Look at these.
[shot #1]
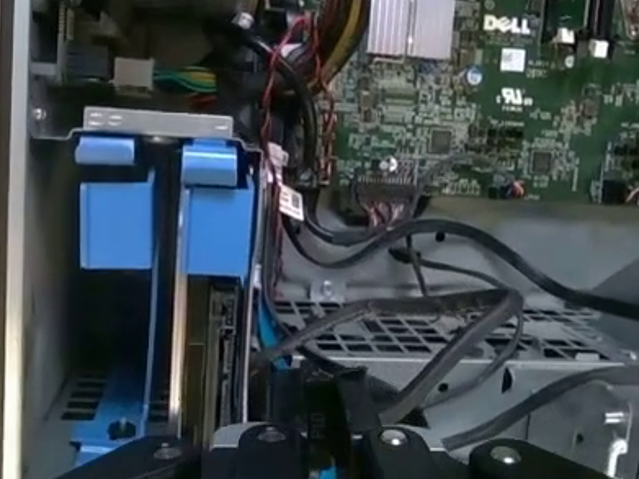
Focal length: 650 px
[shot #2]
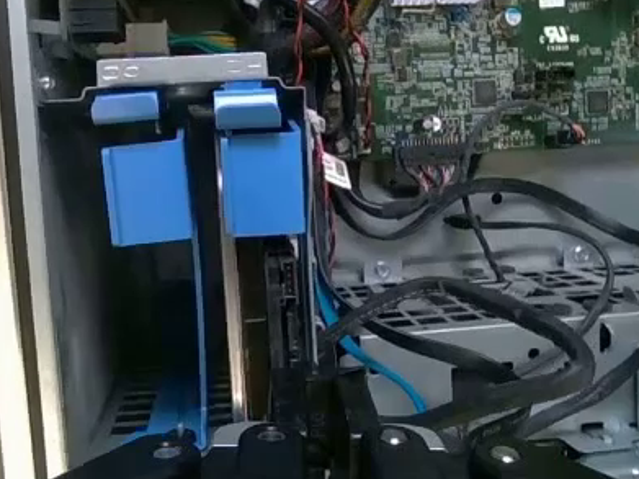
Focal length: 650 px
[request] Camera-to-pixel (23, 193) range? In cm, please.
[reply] 14.8 centimeters
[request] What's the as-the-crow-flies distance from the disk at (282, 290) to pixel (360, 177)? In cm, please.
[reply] 15.0 centimeters
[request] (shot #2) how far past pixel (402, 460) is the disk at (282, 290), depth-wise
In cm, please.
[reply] 7.7 centimeters
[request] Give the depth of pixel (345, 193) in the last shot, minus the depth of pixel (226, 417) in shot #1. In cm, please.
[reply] 10.2 centimeters
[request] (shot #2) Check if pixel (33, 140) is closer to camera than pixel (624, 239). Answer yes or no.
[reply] yes
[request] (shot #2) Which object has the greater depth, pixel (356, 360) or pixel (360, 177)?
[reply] pixel (360, 177)
